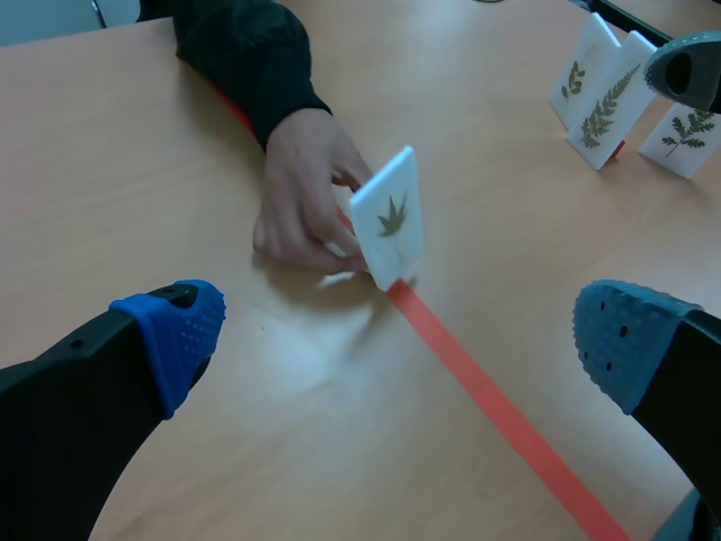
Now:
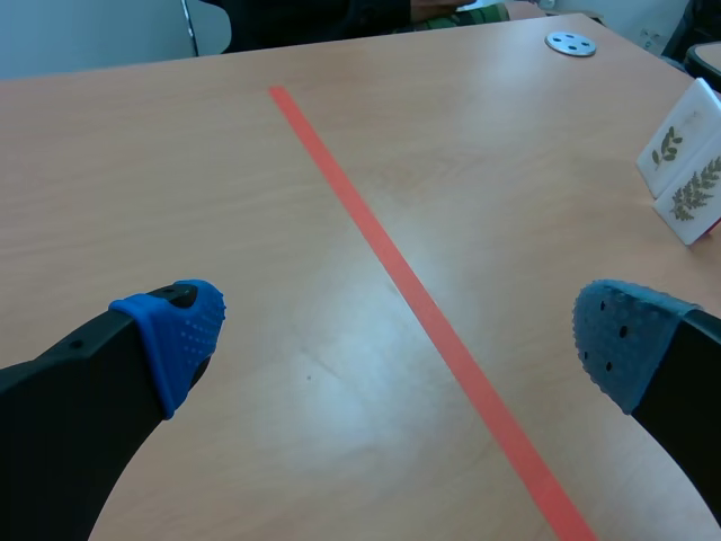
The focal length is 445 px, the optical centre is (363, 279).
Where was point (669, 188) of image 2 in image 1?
[578, 119]
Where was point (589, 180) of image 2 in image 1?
[508, 120]
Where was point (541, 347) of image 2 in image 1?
[474, 275]
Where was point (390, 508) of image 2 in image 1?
[352, 431]
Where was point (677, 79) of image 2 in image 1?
[579, 16]
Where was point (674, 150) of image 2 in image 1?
[579, 83]
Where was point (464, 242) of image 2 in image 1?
hidden
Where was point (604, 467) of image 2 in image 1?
[536, 369]
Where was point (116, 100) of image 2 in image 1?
[23, 81]
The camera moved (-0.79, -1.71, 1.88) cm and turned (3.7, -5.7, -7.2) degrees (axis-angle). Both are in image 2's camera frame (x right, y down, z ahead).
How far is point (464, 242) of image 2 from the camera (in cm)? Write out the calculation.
Match in image 1: hidden, so can't triangulate
Depth ≈ 36.2 cm
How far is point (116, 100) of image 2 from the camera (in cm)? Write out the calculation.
Match in image 1: (23, 81)
Lens distortion: small
Corrected for the turn = (23, 81) rotated by (-3.7, 5.7, 7.2) degrees = (119, 91)
Shift in y = 91 - 100 = -9 px, too small to triangulate
Depth ≈ 42.7 cm
